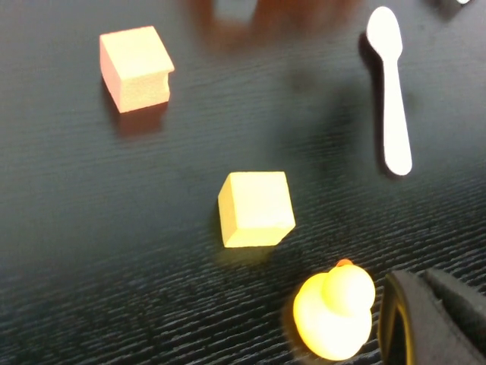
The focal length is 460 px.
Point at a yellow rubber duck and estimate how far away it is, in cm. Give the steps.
Position in the image: (332, 302)
Endpoints: (300, 334), (374, 293)
Size in the image = √((374 - 300)² + (334 - 293)²) = 85 px
Actual size ≈ 5.0 cm
Depth = focal length · actual size / size in the image = 460 · 5.0 / 85 = 27.1 cm
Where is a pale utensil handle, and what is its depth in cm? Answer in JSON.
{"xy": [396, 133], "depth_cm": 37.8}
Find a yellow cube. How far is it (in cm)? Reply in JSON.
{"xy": [254, 199], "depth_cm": 27.4}
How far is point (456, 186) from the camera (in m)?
0.374
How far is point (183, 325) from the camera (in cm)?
26.9
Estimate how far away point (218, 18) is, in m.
0.395
